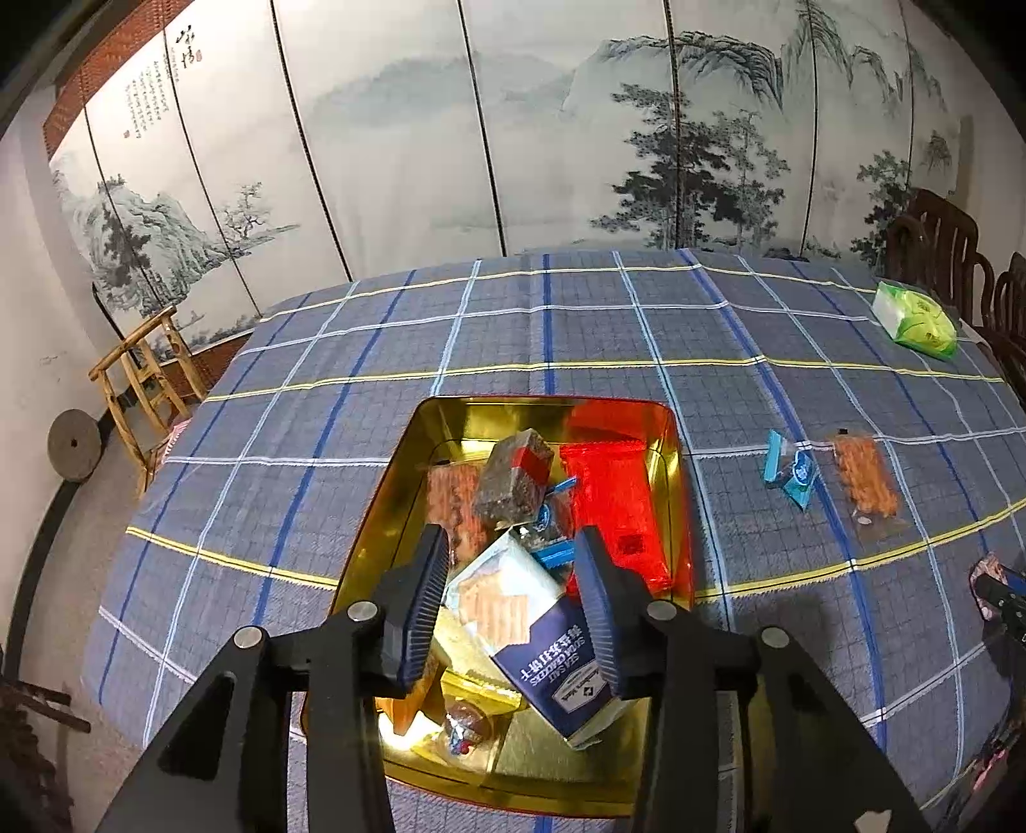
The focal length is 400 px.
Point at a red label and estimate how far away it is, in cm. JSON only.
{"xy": [533, 464], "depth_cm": 23.9}
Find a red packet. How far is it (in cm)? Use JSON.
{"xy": [613, 507], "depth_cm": 23.5}
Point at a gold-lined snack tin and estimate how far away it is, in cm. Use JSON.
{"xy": [411, 449], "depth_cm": 25.9}
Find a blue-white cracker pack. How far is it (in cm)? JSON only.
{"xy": [533, 616], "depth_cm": 18.8}
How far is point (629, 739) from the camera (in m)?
0.15
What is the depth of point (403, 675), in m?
0.06
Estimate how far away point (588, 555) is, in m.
0.10
